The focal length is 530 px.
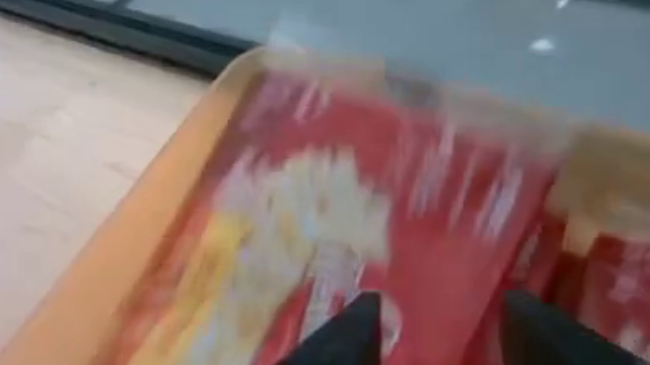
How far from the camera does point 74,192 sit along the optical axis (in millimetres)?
267

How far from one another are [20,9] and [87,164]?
140 millimetres

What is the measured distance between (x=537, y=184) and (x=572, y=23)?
1.263 m

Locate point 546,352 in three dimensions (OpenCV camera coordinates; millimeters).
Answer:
(34, 26, 76)

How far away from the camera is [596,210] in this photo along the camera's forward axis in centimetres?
13.1

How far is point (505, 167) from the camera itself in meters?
0.136

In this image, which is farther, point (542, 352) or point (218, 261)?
point (218, 261)

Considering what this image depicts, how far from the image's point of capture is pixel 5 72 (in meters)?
0.339

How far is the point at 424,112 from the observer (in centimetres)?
15.0

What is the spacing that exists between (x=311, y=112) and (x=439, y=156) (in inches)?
1.63

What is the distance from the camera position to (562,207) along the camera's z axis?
0.439 feet

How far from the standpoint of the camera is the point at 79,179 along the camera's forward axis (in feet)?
0.888

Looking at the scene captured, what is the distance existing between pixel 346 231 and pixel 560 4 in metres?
1.332

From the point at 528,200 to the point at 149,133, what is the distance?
0.656ft

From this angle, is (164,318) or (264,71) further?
(264,71)

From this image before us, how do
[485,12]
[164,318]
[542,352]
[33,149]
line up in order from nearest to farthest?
[542,352]
[164,318]
[33,149]
[485,12]

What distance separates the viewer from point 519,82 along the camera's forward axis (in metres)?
1.171

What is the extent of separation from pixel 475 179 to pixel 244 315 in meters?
0.072

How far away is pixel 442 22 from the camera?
1.346 metres

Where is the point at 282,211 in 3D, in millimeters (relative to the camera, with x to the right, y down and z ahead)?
(-12, 9, 153)

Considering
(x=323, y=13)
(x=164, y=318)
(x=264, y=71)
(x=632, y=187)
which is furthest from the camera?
(x=323, y=13)

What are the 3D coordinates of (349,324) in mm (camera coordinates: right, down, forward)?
(4, 23, 85)

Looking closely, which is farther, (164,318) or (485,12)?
(485,12)
